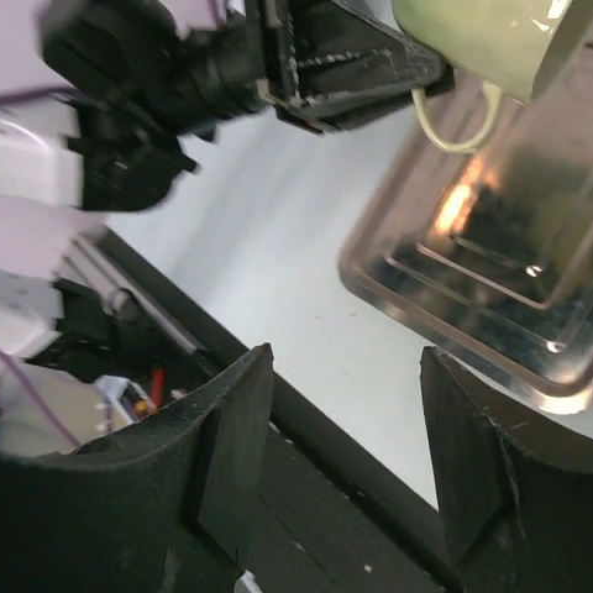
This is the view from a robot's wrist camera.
A stop to keep the mug near (515, 43) from being dragged toward the gripper should go on which side of the mug near (515, 43), left or right, in the camera's view?
=> Left.
If the centre marker had to be moved to sit on the mug near (515, 43), should the marker go right or left?
=> Right.
Want the metal tray near (530, 253) farther from the image centre? Push it from which side, right or left?
=> Left.
